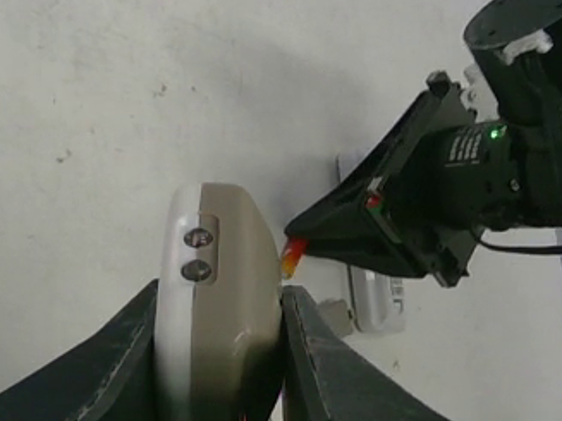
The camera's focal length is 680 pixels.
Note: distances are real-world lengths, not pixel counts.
how far apart the spot at column 320, row 16 and the spot at column 133, row 143 Around 230 mm
What's the depth to the spot at column 390, row 365? Around 489 mm
For the spot at column 133, row 370 and the spot at column 387, row 208, which is farther from the camera? The spot at column 387, row 208
Can you tell me which is farther away, the spot at column 133, row 143 or the spot at column 320, row 16? The spot at column 320, row 16
Is the camera closer to the spot at column 241, row 164 than to the spot at column 480, row 203? (Y/N) N
How far is it from the spot at column 133, row 370 over to the spot at column 390, row 365? Around 417 mm
